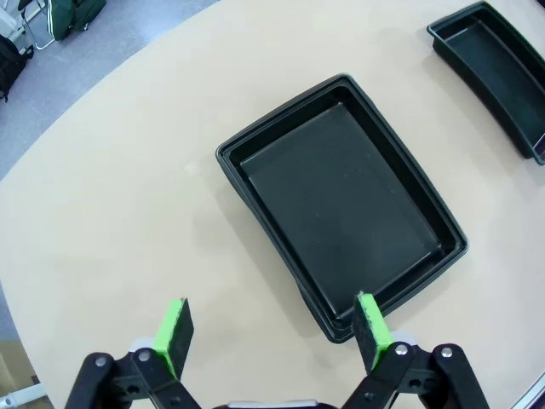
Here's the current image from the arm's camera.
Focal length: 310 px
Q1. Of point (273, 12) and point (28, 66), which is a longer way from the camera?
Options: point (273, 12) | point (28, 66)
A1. point (28, 66)

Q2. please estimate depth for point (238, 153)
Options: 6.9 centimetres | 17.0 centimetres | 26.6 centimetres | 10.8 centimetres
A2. 26.6 centimetres

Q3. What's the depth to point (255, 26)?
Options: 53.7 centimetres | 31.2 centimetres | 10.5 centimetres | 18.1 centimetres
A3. 31.2 centimetres

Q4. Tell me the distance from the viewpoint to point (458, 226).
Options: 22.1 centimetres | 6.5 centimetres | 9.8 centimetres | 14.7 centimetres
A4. 22.1 centimetres

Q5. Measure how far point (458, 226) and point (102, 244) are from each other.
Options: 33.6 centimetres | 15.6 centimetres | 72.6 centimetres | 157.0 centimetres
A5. 33.6 centimetres

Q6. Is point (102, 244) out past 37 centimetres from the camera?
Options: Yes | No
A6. No

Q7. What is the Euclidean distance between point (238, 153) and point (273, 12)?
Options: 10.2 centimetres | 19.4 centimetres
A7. 19.4 centimetres

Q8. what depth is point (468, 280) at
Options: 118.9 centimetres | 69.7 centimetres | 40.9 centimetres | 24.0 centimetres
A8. 24.0 centimetres

